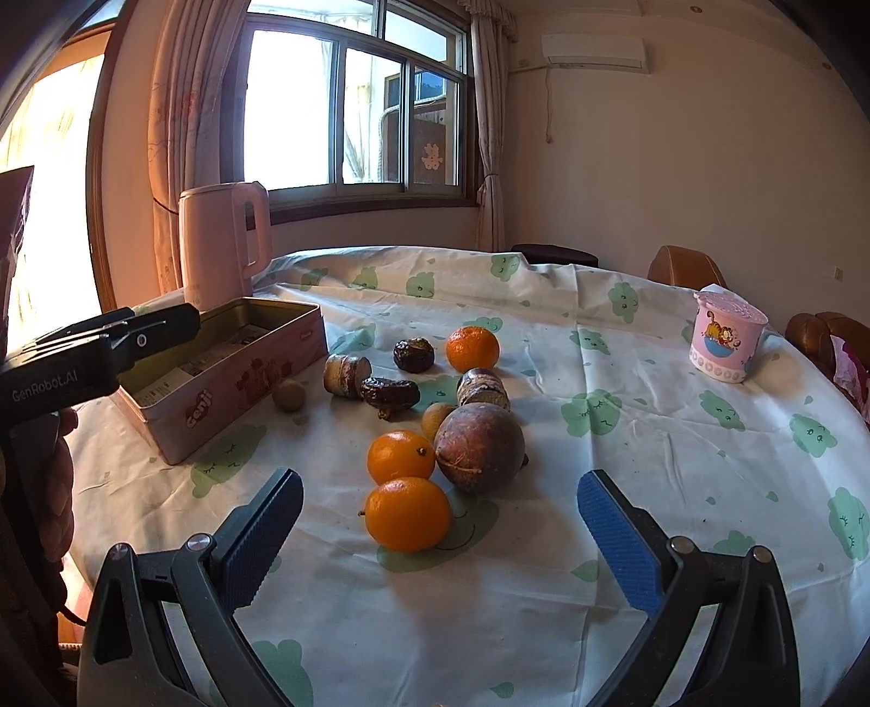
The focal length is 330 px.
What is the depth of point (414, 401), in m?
0.227
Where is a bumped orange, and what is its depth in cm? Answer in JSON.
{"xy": [472, 347], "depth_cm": 27.4}
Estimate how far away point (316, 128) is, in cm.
119.0
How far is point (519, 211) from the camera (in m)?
2.368
